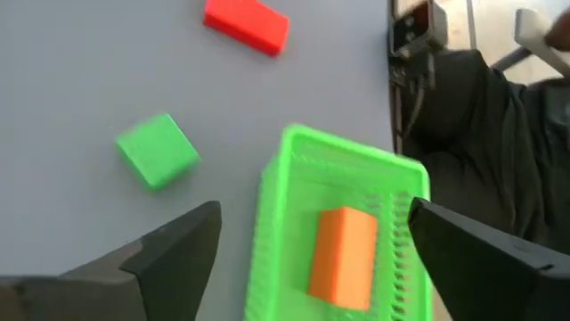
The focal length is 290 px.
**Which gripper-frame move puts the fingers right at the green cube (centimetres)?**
left: 8; up: 1; forward: 6

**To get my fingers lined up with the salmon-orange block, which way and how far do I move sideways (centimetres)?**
right: 3

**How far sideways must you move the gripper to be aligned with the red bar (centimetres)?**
left: 4

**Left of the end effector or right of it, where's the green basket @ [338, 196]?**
right

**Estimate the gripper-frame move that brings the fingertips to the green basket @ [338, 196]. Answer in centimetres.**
right: 3; down: 6; forward: 13

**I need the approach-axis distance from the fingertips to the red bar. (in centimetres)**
15

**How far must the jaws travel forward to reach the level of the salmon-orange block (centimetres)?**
7

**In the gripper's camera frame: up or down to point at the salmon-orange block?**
down

